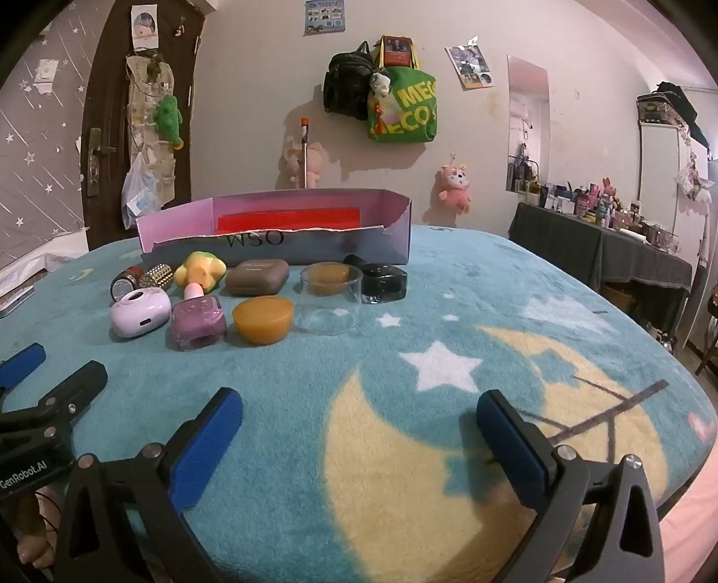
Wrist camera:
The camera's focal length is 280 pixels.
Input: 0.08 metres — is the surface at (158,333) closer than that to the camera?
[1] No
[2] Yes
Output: [1]
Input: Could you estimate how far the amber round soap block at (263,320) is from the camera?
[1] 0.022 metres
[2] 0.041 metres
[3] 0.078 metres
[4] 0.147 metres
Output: [4]
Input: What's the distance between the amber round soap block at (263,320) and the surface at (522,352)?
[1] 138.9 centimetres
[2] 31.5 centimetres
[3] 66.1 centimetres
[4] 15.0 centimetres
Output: [4]
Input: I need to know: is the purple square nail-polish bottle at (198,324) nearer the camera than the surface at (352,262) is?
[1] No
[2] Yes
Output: [2]
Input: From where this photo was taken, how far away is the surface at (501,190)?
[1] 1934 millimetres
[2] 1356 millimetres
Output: [2]
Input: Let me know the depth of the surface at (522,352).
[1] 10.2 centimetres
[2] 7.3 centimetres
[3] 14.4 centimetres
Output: [3]
